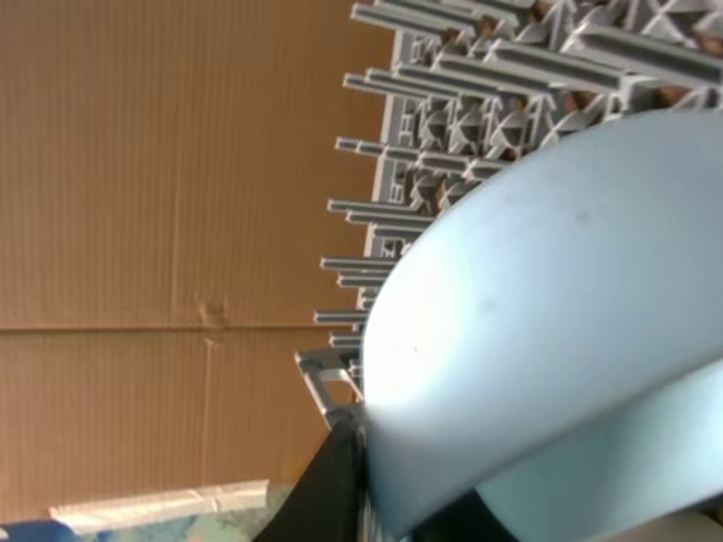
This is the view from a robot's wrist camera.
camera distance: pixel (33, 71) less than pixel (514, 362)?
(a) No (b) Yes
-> (a)
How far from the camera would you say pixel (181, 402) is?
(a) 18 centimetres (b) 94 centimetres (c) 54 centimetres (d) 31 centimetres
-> (c)
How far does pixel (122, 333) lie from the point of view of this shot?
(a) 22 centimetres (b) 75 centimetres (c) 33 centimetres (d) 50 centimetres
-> (d)
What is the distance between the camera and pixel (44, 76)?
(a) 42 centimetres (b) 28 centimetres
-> (a)
